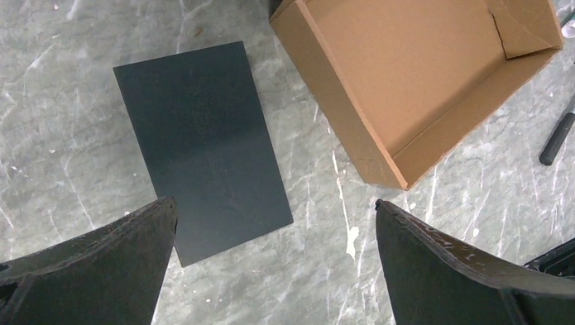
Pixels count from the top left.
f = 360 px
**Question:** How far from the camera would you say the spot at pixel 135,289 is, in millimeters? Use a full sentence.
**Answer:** The spot at pixel 135,289 is at a depth of 110 mm.

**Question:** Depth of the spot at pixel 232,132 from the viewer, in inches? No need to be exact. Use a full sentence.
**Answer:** The spot at pixel 232,132 has a depth from the camera of 11 in.

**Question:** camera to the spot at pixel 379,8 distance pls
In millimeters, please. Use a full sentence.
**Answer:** The z-distance from the camera to the spot at pixel 379,8 is 360 mm.

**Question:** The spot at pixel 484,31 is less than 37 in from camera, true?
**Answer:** Yes.

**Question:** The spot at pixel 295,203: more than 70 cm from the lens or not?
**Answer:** No.

